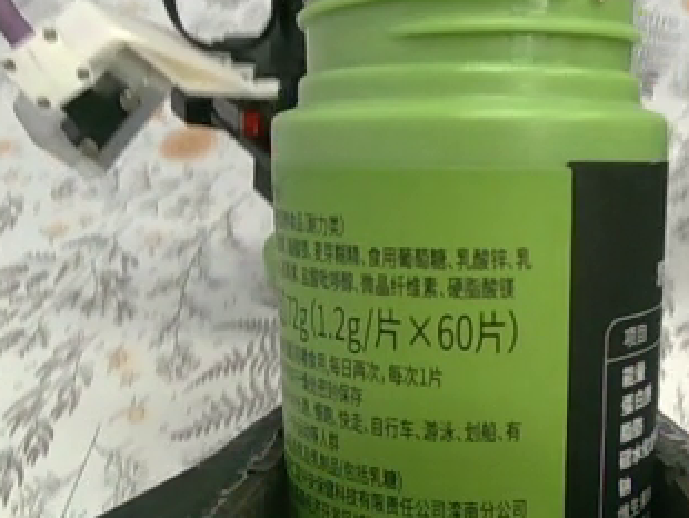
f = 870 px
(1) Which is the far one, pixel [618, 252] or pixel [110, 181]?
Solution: Pixel [110, 181]
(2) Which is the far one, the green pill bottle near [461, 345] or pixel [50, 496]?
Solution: Pixel [50, 496]
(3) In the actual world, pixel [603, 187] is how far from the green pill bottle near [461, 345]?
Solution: Roughly 2.2 centimetres
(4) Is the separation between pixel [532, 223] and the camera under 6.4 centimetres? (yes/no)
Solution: No
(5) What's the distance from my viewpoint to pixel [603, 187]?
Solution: Roughly 8.9 centimetres
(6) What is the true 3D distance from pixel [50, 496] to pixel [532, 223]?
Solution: Roughly 40.2 centimetres
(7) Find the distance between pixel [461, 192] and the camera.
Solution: Roughly 8.7 centimetres
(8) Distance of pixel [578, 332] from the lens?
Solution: Roughly 9.0 centimetres
